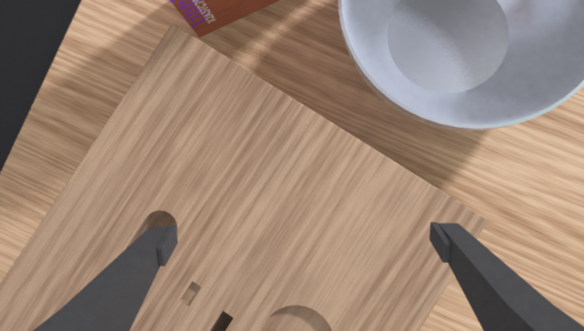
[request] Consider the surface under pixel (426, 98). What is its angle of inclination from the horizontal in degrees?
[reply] 44
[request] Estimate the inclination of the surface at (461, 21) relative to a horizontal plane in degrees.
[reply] 0
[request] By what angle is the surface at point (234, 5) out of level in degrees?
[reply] 90
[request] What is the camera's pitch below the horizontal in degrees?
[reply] 83
